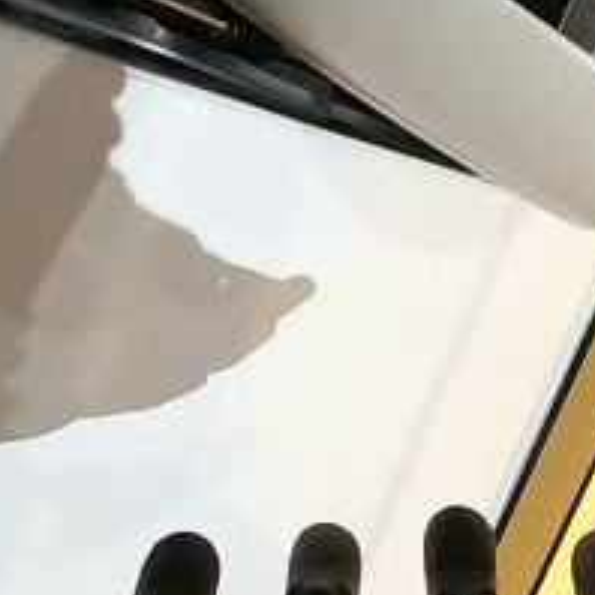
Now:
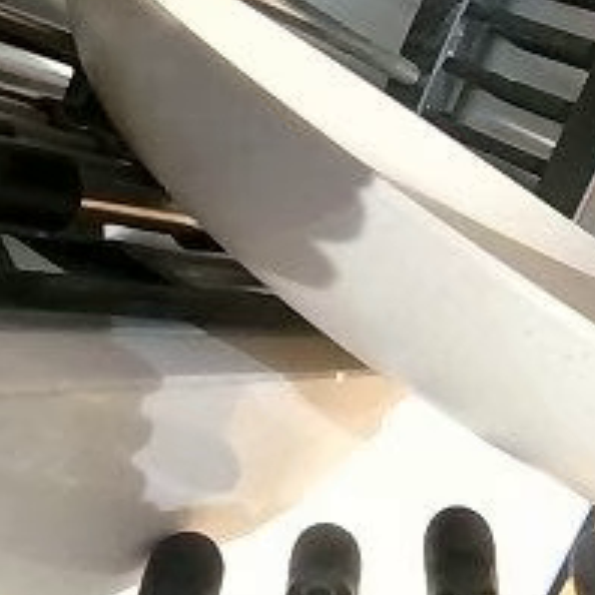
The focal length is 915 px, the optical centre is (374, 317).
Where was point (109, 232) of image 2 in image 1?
[154, 19]
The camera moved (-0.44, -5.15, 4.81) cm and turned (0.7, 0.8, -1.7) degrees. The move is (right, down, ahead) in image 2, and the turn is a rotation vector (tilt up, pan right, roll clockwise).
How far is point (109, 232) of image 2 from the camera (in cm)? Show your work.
Same point in image 1: (154, 19)
Lens distortion: small
With the camera's turn undone = (154, 19) rotated by (-0.7, -0.8, 1.7) degrees = (150, 24)
Parallax in y = 24 - 232 = -208 px
Pixels from centre = 24 - 317 = -293 px
Depth = (focal length · move down - pixels from centre · move ahead) / parallax = (915 · (-5.15) - (-293) · 4.81) / (-208) = (-4712.25 - (-1409.33)) / (-208) = -3302.92 / (-208) = 15.9 cm
